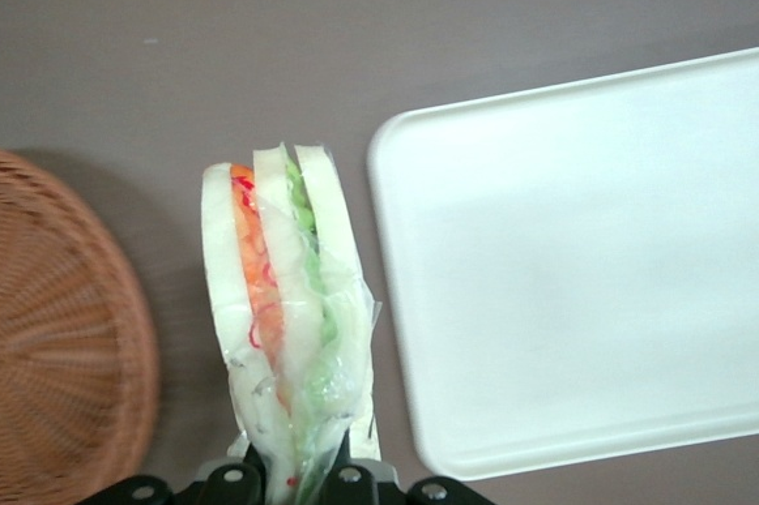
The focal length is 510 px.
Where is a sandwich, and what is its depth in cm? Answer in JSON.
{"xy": [286, 304], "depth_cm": 14.7}
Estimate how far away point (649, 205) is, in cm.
35.3
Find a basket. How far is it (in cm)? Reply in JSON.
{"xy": [21, 346], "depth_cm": 35.8}
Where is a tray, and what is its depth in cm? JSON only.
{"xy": [583, 261], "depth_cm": 35.7}
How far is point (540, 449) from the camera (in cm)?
36.9
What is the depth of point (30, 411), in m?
0.36
